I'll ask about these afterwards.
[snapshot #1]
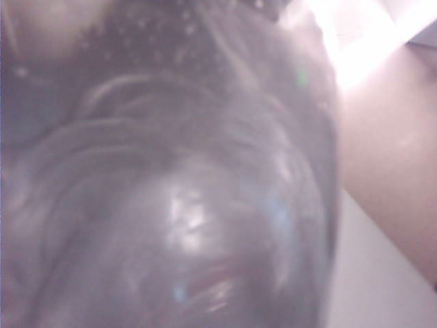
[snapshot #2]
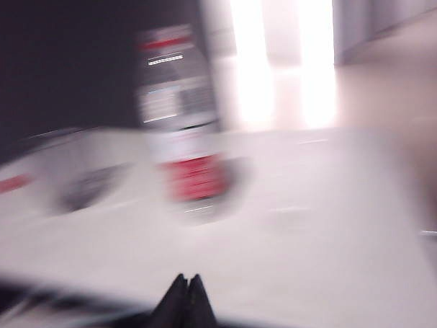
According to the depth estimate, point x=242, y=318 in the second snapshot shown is 275 millimetres from the camera.
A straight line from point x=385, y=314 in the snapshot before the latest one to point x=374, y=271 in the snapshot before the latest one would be 39 millimetres long.
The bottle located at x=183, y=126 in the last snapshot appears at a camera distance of 349 millimetres.
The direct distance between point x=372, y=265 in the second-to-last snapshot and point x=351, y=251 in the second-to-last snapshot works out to 30 millimetres.
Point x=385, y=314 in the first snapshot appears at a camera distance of 292 millimetres.
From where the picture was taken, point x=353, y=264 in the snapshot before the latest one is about 299 millimetres away.
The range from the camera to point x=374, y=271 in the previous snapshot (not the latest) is 313 millimetres.
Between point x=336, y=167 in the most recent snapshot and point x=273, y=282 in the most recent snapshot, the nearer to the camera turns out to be point x=273, y=282 in the most recent snapshot.
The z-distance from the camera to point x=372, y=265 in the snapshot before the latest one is 315 millimetres.
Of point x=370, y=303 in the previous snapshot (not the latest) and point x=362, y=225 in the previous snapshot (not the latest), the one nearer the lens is point x=370, y=303 in the previous snapshot (not the latest).
